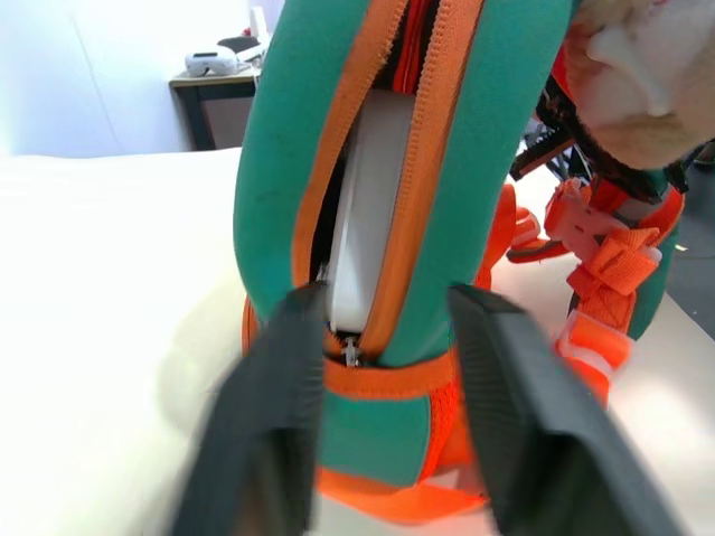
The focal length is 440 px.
[request] What distance is the point at column 479, row 306 from the camera at, in inches? Number only.
[reply] 3.2
[request] Let me check the distance from the point at column 479, row 306 to the point at column 80, row 67. Give it in inches. Number only.
[reply] 40.2
[request] What's the straight distance from the point at column 448, row 152 over to the point at column 58, row 29, in inches? Number only.
[reply] 39.5
[request] The point at column 496, row 101 closer than the point at column 520, row 346?
[reply] nope
